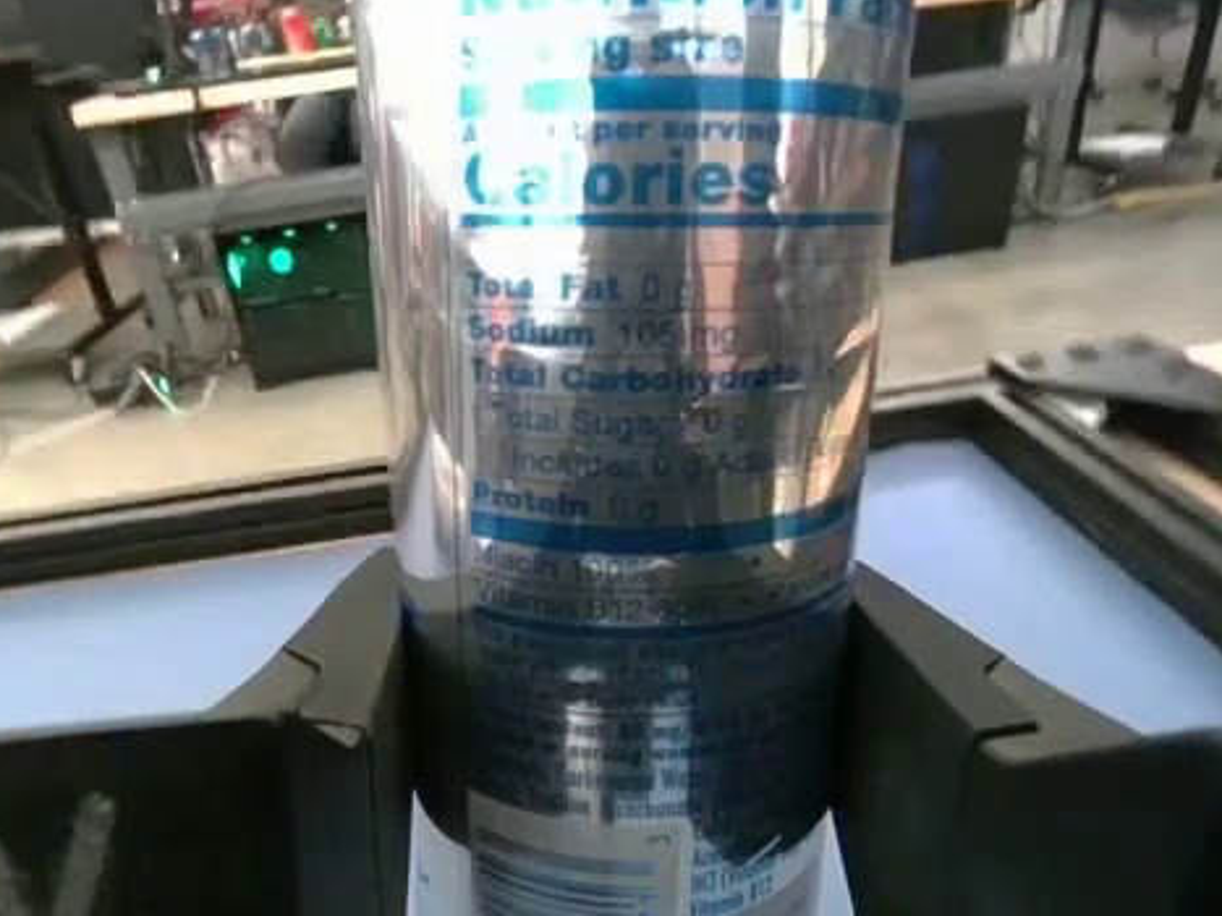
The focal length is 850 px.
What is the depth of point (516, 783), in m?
0.080
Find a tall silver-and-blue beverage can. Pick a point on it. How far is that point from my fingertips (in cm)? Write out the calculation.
Where the fingertips would meet: pixel (625, 589), depth ≈ 10.9 cm
Tall silver-and-blue beverage can: pixel (634, 121), depth ≈ 6.6 cm
Ahead = object depth - fingertip depth = 6.6 - 10.9 = -4.3 cm
Right of the fingertips ≈ -0.4 cm
Down from the fingertips ≈ -4.4 cm
Straight-line distance = sqrt(ahead^2 + right^2 + down^2) = sqrt((-4.3)^2 + (-0.4)^2 + (-4.4)^2) = 6.2 cm
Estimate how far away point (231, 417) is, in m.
2.388
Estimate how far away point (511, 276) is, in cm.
7.0
